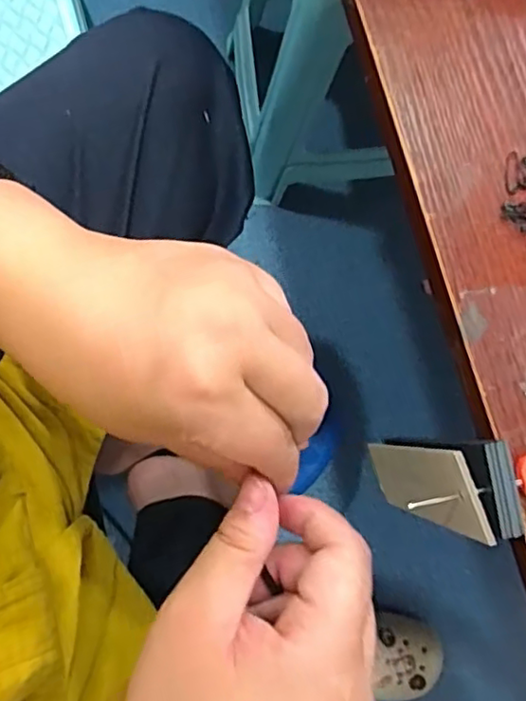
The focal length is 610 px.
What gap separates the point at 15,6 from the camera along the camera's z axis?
541 mm

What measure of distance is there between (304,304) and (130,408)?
0.85m

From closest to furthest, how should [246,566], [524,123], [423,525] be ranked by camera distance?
[246,566] < [524,123] < [423,525]

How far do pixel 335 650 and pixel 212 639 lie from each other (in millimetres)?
39

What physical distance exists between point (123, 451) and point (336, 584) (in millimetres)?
512

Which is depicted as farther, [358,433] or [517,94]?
[358,433]

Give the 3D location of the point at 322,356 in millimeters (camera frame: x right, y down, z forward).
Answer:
(92, 3, 1027)

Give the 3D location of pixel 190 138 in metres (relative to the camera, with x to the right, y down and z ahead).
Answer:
(-0.049, -0.142, 0.391)

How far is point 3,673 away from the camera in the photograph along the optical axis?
0.796ft

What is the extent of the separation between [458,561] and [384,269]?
0.44m

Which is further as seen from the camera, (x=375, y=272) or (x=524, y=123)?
(x=375, y=272)

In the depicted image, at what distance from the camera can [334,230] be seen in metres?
1.02

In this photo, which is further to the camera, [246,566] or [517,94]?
[517,94]

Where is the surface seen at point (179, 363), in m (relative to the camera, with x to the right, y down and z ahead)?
(-0.027, 0.003, 0.192)

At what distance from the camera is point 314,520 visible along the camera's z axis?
0.764ft

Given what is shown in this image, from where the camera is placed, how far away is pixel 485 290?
253 mm

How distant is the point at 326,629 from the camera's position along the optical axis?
204 mm

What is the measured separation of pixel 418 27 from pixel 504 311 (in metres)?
0.13

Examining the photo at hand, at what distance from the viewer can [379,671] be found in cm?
90.2

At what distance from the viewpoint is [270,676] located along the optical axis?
19.9 cm

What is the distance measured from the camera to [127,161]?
1.182 feet

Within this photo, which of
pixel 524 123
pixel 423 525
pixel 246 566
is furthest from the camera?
pixel 423 525

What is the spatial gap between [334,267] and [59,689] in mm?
828
